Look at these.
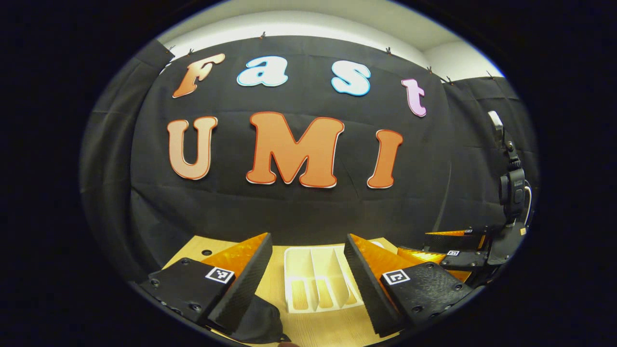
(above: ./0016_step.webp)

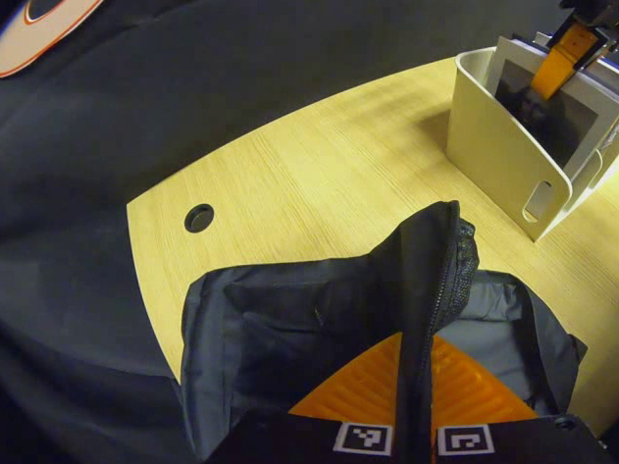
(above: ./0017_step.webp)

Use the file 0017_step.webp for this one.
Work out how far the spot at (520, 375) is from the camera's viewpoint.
roughly 0.257 m

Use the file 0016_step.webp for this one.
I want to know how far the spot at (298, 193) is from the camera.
roughly 0.635 m

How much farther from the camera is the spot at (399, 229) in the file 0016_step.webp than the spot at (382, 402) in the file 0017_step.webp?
0.691 m

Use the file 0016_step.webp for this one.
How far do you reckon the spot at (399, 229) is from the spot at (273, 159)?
roughly 0.854 m

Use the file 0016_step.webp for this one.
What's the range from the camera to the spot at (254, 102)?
roughly 0.514 m

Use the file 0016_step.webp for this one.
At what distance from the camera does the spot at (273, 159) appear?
roughly 0.581 m

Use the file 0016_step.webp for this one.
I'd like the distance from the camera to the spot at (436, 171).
roughly 0.712 m

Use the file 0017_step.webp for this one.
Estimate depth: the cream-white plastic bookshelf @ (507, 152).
roughly 0.308 m

